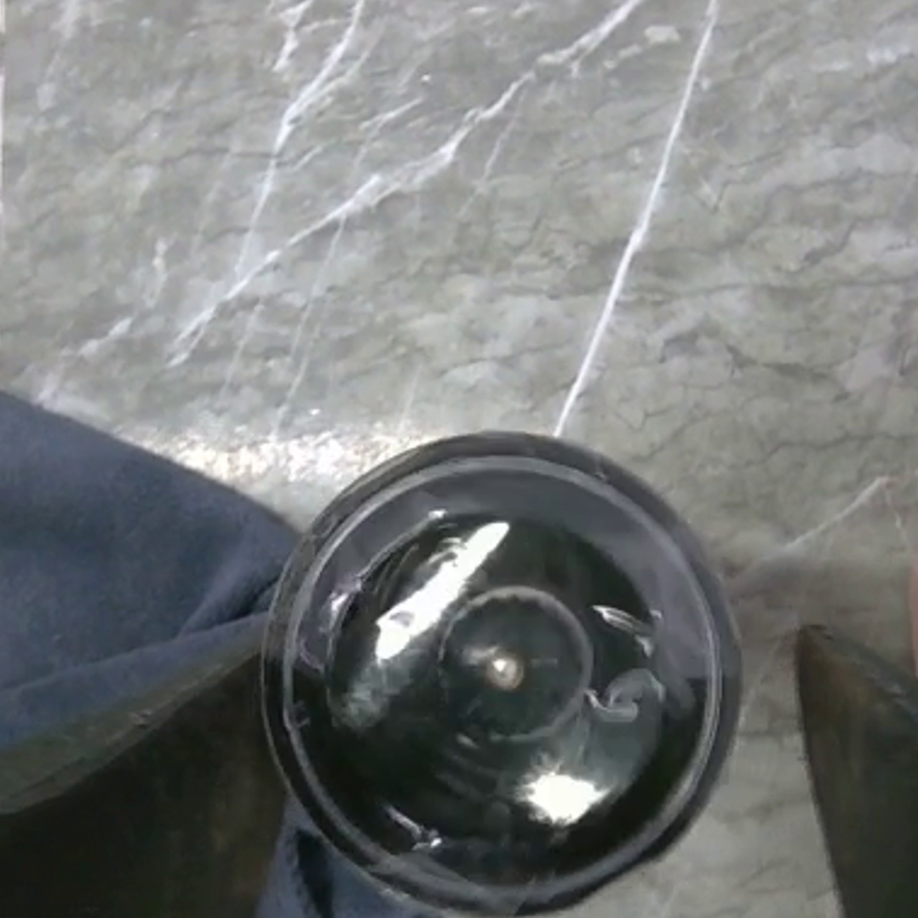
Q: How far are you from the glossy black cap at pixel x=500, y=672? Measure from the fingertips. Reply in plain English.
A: The gap is 3.1 cm.
